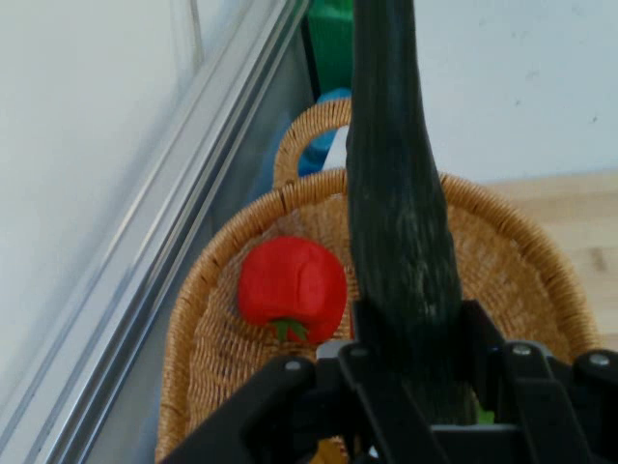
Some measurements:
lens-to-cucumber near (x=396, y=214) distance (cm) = 17
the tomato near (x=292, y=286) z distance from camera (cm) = 39
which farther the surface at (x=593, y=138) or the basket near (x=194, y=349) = surface at (x=593, y=138)
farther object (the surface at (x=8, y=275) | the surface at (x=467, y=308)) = surface at (x=8, y=275)
